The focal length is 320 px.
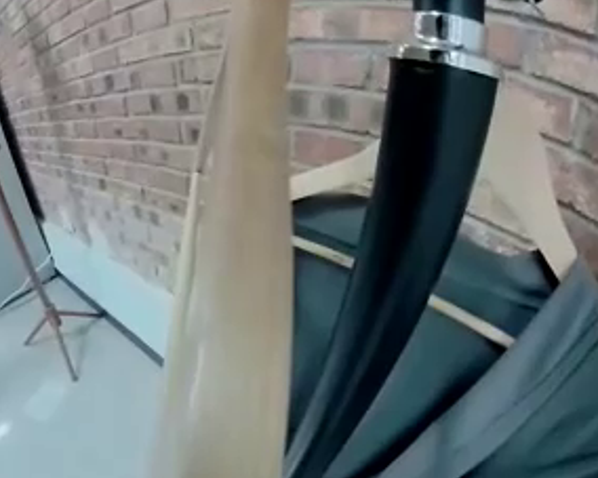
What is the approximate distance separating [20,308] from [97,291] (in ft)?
1.844

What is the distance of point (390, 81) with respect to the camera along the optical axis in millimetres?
165

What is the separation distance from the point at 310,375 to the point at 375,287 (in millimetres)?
243

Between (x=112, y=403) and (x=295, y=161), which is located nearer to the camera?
(x=295, y=161)

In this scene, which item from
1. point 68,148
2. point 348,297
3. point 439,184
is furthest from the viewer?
point 68,148

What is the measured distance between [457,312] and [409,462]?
0.172 m

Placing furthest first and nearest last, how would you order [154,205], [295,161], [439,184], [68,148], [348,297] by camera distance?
[68,148], [154,205], [295,161], [348,297], [439,184]

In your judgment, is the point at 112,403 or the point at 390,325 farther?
the point at 112,403

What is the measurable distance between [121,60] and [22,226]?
122.5 centimetres

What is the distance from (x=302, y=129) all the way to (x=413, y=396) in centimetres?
40.5

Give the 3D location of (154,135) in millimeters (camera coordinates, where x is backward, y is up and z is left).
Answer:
(-711, 257, 312)

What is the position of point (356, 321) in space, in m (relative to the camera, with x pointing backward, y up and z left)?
(-0.217, -0.052, -0.040)

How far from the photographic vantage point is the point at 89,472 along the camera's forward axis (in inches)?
26.06

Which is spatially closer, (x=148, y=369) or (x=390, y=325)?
(x=390, y=325)

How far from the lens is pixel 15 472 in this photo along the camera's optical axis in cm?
56.1

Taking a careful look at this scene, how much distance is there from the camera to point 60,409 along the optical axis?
0.815 m

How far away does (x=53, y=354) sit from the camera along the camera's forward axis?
1019 millimetres

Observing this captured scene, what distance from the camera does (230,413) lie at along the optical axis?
0.062 metres

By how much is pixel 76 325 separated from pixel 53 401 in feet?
1.436

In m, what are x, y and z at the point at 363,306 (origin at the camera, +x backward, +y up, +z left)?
(-0.212, -0.041, -0.042)

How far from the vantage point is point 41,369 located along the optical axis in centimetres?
94.1

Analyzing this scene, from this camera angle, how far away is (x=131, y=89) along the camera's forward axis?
0.685m

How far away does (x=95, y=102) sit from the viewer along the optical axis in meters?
0.772
